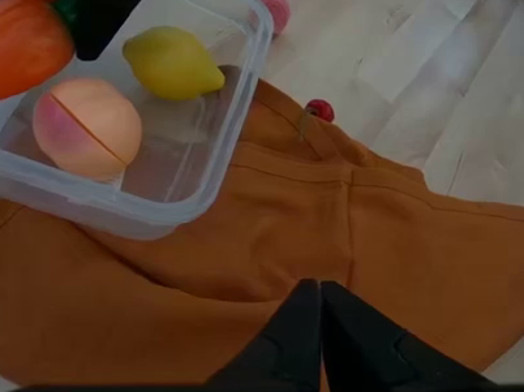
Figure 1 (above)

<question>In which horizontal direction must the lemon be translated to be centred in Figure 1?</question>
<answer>right</answer>
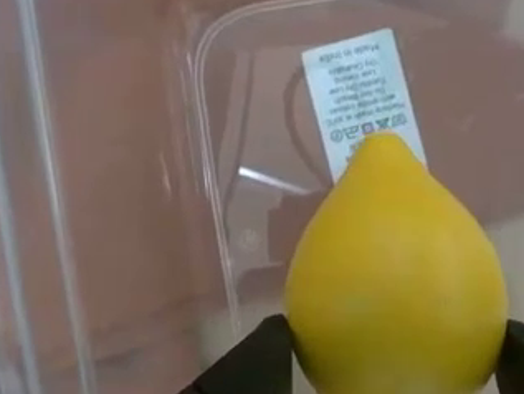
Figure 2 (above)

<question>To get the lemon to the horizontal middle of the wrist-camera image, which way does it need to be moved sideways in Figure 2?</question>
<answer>left</answer>
